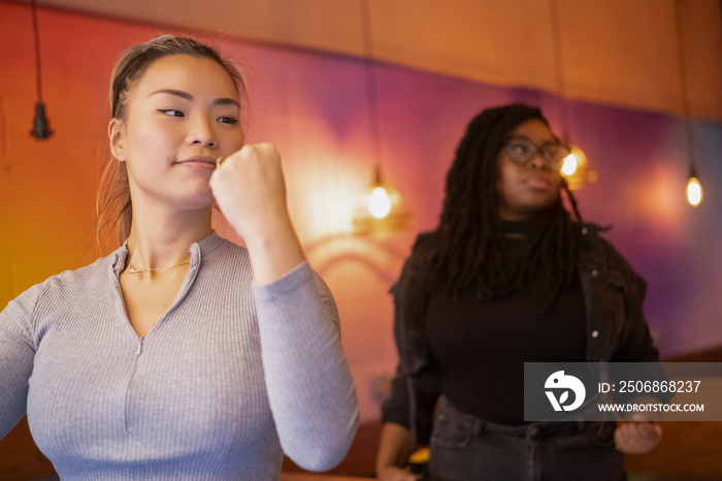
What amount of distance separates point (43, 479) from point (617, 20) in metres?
4.84

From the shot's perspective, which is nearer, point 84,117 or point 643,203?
point 84,117

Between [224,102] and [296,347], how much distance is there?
19.2 inches

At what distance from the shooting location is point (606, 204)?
4.82 metres

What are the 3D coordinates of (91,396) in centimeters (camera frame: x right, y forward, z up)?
(-41, 98, -24)

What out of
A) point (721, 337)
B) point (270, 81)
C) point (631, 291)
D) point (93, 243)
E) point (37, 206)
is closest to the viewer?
point (93, 243)

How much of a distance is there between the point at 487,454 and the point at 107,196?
1.26 meters

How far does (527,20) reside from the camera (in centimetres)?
478

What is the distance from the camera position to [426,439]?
208cm

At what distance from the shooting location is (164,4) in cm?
334

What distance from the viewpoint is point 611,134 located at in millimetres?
4969

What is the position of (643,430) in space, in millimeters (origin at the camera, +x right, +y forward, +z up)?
(770, 1761, -519)

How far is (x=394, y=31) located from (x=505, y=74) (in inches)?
36.8

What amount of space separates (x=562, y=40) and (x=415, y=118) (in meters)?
1.45

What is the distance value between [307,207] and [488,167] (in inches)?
69.9

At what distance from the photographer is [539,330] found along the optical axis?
75.0 inches

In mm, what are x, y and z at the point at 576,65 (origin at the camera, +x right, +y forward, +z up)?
(1626, 4879, 1322)

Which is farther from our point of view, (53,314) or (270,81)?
(270,81)

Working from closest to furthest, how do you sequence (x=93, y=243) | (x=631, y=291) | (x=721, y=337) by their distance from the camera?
1. (x=93, y=243)
2. (x=631, y=291)
3. (x=721, y=337)

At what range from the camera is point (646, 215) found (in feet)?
16.3

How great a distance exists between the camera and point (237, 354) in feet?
3.21

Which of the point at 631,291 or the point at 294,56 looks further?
the point at 294,56

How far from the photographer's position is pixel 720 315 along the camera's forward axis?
16.0 feet
